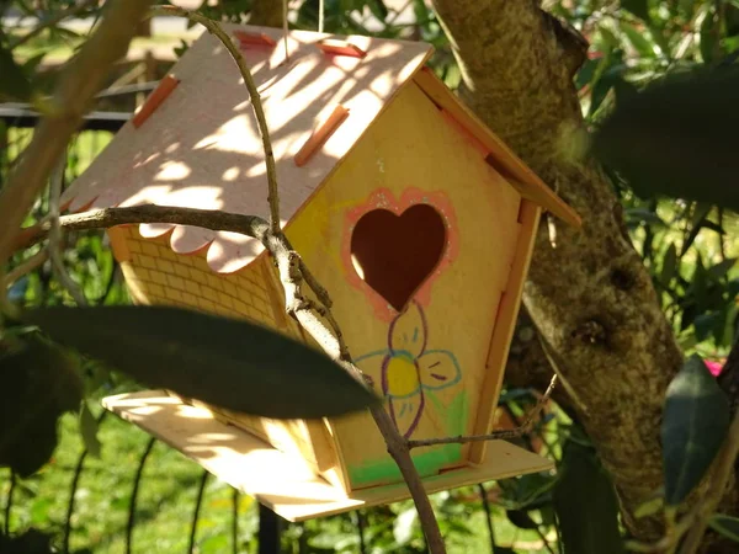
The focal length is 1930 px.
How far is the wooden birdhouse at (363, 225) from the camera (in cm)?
71.8
